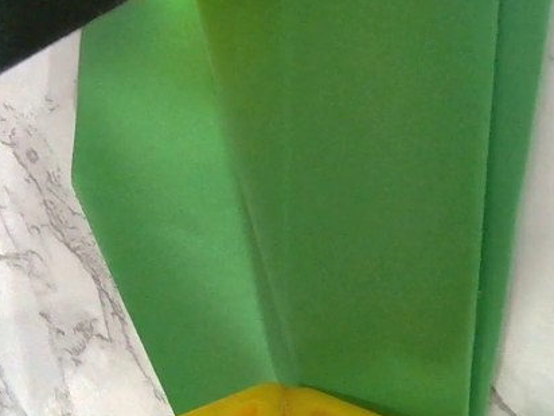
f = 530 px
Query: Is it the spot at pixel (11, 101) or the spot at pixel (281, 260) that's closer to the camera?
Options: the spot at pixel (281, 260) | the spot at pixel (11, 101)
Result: the spot at pixel (281, 260)
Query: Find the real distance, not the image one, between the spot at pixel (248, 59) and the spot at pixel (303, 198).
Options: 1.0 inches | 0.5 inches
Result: 1.0 inches
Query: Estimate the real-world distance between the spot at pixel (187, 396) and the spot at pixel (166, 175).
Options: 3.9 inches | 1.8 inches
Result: 1.8 inches
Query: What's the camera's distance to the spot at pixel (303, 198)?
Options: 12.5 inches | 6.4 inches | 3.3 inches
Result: 3.3 inches
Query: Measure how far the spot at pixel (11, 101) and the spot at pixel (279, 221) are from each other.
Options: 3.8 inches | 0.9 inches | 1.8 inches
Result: 3.8 inches
